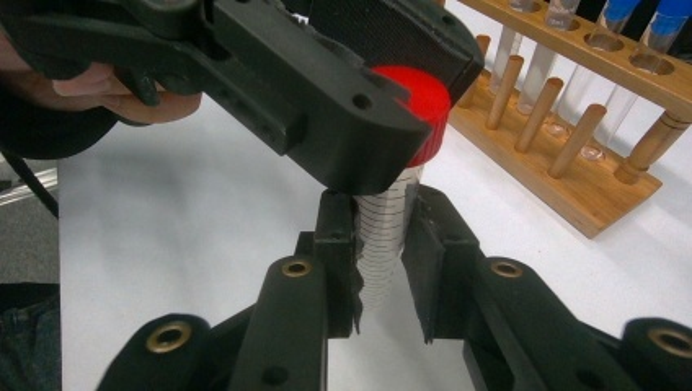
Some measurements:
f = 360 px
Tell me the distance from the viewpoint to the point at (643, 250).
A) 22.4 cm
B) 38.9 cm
A
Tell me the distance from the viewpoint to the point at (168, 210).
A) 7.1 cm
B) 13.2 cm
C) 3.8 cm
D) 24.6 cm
D
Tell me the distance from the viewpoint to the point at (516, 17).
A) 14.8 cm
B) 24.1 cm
B
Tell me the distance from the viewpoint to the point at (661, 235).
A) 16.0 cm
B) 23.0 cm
B
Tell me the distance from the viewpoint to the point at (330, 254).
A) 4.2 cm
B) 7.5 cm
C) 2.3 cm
B
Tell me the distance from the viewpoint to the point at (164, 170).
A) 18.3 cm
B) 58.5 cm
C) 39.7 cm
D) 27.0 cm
D
